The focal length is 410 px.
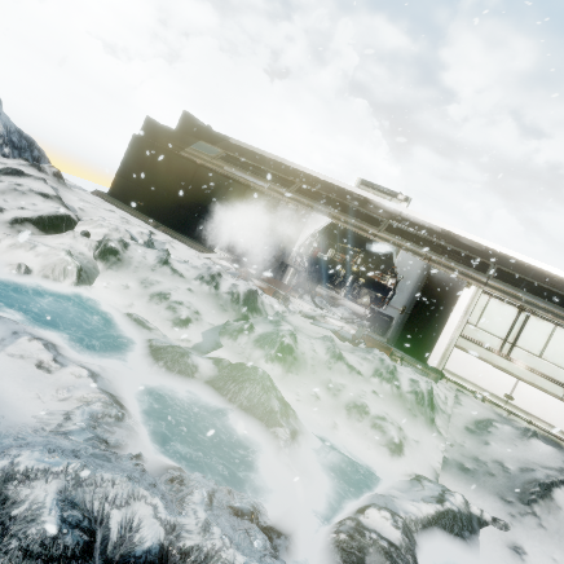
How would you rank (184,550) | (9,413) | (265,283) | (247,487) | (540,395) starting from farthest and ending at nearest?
1. (265,283)
2. (540,395)
3. (247,487)
4. (9,413)
5. (184,550)

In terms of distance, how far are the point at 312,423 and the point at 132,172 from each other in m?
13.2

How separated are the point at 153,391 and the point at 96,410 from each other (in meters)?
1.57

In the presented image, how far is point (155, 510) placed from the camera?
366 centimetres

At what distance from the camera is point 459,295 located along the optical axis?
12077 millimetres

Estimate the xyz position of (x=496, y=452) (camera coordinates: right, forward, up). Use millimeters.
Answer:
(4493, 8696, -3539)

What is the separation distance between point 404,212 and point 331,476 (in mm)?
11438

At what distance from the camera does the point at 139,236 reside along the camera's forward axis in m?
11.8

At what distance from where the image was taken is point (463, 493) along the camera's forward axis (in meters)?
7.36

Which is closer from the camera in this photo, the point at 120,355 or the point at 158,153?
the point at 120,355

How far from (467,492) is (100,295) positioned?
8.13 m

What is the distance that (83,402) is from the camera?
5187mm

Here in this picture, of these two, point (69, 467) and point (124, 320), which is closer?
point (69, 467)

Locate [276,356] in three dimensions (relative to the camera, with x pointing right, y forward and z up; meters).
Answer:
(-0.11, 8.76, -1.54)

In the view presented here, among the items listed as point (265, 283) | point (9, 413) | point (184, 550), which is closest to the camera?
point (184, 550)

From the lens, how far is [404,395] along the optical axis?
30.1ft

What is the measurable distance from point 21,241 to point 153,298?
9.59 feet

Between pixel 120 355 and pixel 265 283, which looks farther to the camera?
pixel 265 283

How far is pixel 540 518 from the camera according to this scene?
7.05 metres

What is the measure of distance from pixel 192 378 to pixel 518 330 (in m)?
9.09

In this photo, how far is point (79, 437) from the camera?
450 cm

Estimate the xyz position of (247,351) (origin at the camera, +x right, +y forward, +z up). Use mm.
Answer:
(-714, 8938, -1456)

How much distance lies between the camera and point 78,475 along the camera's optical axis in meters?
3.54
